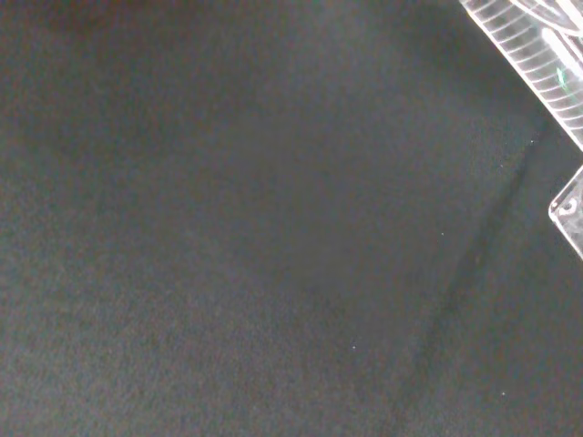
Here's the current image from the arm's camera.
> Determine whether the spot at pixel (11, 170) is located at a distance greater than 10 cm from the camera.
yes
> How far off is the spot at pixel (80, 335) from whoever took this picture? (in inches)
~9.2 in
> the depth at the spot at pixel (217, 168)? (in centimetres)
~24.6 cm
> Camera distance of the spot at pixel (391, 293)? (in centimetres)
~25.1 cm
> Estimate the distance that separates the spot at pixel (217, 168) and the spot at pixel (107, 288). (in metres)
~0.069 m
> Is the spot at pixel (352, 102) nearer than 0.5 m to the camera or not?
yes
